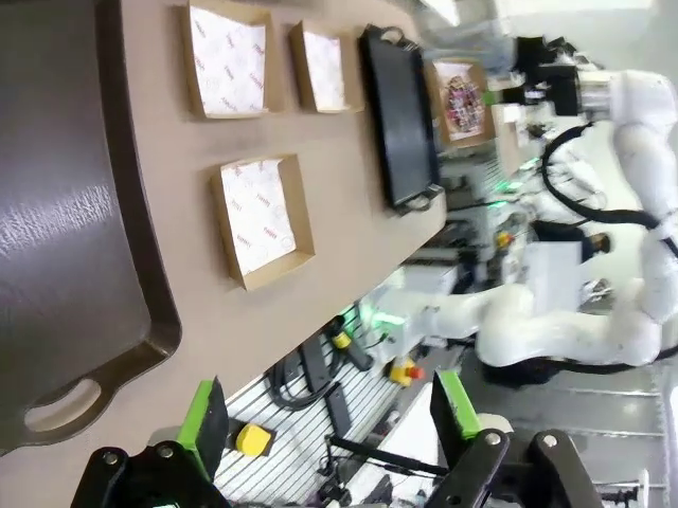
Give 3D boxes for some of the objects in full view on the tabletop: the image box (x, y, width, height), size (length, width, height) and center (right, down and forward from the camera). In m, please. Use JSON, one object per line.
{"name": "cardboard box", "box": [212, 155, 103, 135], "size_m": [0.149, 0.139, 0.032], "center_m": [-0.088, -0.041, 0.454]}

